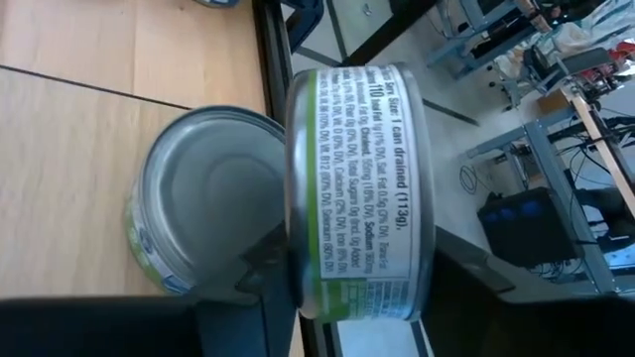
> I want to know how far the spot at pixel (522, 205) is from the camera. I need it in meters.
The depth is 2.049 meters.
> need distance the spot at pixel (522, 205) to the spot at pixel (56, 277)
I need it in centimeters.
They're about 239.2 centimeters apart.
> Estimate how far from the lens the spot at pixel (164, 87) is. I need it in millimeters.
Close to 211 millimeters.
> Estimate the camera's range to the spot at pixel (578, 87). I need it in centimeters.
Maybe 312.4 centimeters.
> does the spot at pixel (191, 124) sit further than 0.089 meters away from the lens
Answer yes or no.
yes
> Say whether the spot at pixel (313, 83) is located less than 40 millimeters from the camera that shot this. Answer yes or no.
no
